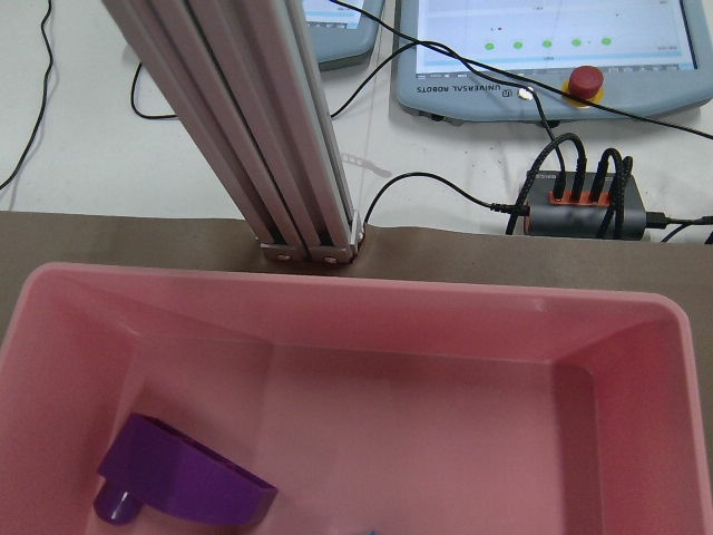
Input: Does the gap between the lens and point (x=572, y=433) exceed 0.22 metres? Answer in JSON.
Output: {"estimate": true}
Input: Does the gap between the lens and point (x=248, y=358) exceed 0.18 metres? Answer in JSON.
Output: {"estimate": true}
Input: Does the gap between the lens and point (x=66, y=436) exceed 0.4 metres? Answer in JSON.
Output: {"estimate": false}
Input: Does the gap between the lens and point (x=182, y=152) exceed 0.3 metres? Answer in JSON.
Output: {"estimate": true}
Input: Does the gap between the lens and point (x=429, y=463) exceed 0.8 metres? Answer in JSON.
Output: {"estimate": false}
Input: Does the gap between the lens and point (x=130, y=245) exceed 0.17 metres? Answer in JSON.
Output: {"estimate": true}
